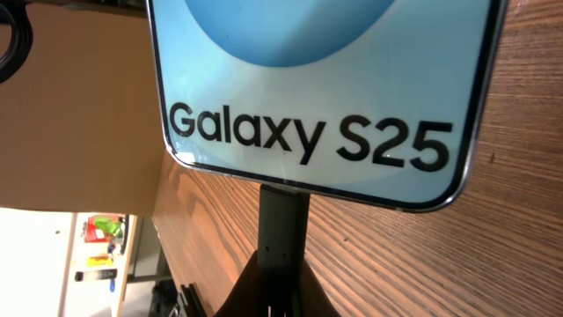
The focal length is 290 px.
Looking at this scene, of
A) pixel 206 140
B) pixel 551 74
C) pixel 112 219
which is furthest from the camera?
pixel 112 219

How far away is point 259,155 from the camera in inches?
2.58

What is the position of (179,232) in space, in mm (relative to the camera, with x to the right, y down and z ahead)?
(-187, 139, 532)

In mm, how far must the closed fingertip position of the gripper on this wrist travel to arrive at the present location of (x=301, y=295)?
33

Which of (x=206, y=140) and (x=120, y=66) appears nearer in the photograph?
(x=206, y=140)

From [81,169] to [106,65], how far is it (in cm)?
23.5

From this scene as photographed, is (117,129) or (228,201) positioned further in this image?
(117,129)

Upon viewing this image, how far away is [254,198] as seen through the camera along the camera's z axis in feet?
1.016

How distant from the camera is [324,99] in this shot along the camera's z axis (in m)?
0.055

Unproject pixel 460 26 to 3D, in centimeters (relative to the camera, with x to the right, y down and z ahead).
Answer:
(2.7, -2.0, 4.2)

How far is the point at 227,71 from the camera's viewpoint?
63 mm

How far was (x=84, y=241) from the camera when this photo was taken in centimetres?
175.7

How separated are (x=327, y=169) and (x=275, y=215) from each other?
0.022 metres

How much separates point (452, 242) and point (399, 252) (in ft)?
0.100

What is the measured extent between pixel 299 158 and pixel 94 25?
0.668 metres

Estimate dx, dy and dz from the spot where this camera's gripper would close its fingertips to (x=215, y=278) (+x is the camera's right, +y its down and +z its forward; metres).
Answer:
(-0.083, 0.123, 0.276)

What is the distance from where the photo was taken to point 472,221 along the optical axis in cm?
13.5

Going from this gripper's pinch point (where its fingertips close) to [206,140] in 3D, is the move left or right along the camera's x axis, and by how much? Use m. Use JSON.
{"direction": "left", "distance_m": 0.018}

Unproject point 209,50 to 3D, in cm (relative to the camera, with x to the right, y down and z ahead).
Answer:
(-1.5, -2.4, 6.3)

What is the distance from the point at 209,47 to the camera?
6.3 cm

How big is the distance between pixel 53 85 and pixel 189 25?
65.7 cm

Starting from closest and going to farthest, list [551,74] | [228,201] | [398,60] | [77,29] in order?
[398,60]
[551,74]
[228,201]
[77,29]

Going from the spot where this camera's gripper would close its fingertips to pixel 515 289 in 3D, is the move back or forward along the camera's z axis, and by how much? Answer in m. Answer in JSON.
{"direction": "forward", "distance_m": 0.025}

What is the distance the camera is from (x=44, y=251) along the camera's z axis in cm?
176.0

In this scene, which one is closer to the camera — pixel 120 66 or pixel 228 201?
pixel 228 201

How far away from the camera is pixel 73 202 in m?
0.642

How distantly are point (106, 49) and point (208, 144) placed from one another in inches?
25.32
